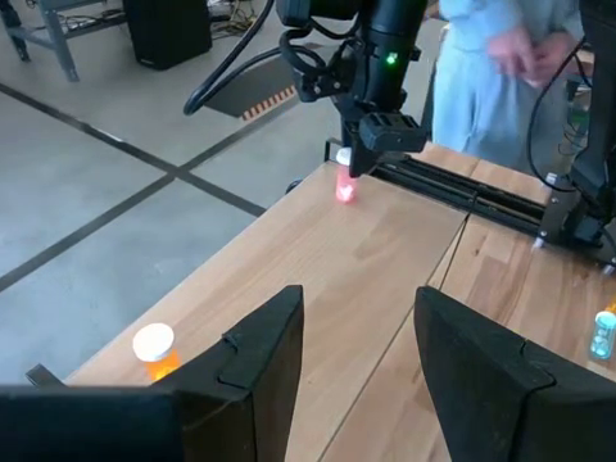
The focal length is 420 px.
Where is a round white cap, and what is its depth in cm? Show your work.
Position in the image: (153, 340)
Edge pixels: (132, 342), (172, 342)
Size in pixels = 172 − 132 = 40 px
Physical size ≈ 2.7 cm
Distance from the camera = focal length × physical size / size in pixels = 420 × 2.7 / 40 = 28.4 cm
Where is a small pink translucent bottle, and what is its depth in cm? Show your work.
Position in the image: (347, 184)
Edge pixels: (346, 148), (346, 202)
Size in pixels = 202 − 148 = 54 px
Physical size ≈ 6.5 cm
Distance from the camera = focal length × physical size / size in pixels = 420 × 6.5 / 54 = 50.6 cm
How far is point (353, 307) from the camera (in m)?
0.39
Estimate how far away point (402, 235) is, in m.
0.46
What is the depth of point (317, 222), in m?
0.47
